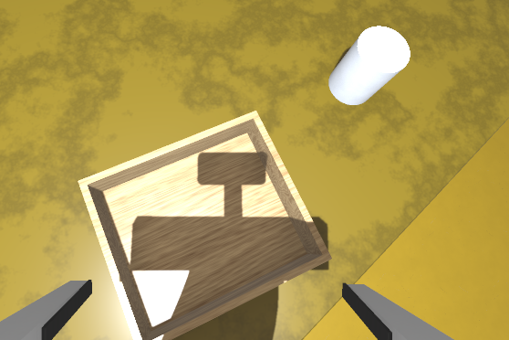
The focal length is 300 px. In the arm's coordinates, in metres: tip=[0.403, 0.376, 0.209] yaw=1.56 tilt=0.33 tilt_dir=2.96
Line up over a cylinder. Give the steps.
Cylinder: at (368, 65)
Going straight down, the gripper lands at: (205, 262)
Offset right in the picture: about 0.175 m
Offset up in the picture: about 0.215 m
Picture right, in the arm's axes = (cos(yaw), sin(yaw)) = (cos(1.56), sin(1.56)) = (0.011, 1.000)
Picture up, in the arm's axes = (-sin(yaw), cos(yaw)) = (-1.000, 0.011)
Move = offset right * picture right + offset up * picture up = 0.175 * (0.011, 1.000) + 0.215 * (-1.000, 0.011) = (-0.213, 0.177) m
Goal = tip + move = (0.403, 0.376) + (-0.213, 0.177) = (0.190, 0.553) m
Length of the move = sqrt((-0.213)^2 + 0.177^2) = 0.277 m
Lined up to begin with (within 0.02 m)? 0.277 >= 0.02, so no
